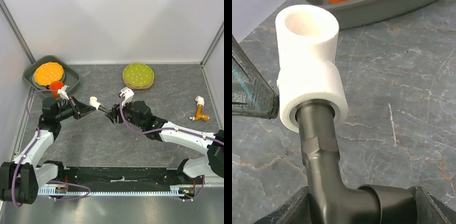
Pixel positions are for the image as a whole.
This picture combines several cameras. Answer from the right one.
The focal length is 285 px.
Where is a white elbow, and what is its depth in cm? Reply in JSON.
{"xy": [311, 59], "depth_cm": 15.2}
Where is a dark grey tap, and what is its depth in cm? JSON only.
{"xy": [328, 197], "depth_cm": 12.5}
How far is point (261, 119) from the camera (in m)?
0.447
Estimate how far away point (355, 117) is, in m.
0.399
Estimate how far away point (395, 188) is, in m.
0.148
